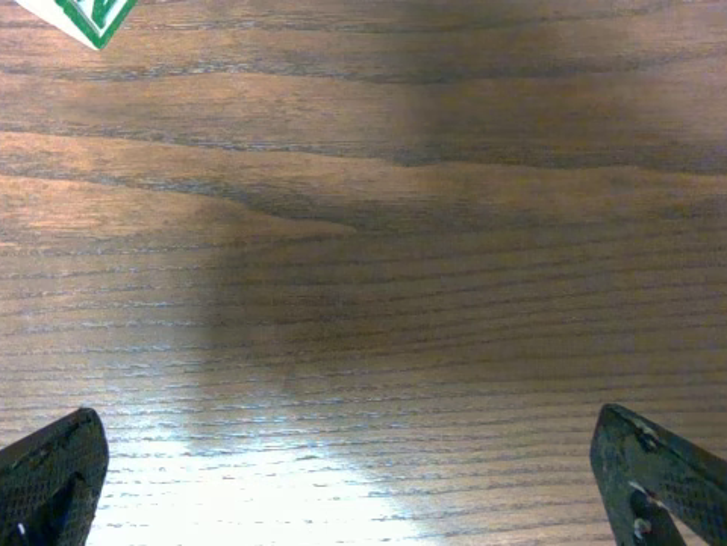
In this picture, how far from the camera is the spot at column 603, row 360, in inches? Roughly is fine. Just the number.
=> 6
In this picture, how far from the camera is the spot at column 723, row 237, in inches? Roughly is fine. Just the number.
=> 6
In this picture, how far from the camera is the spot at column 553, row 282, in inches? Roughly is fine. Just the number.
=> 6
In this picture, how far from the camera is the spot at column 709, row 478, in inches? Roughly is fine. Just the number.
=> 3
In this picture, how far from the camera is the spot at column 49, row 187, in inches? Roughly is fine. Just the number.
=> 6
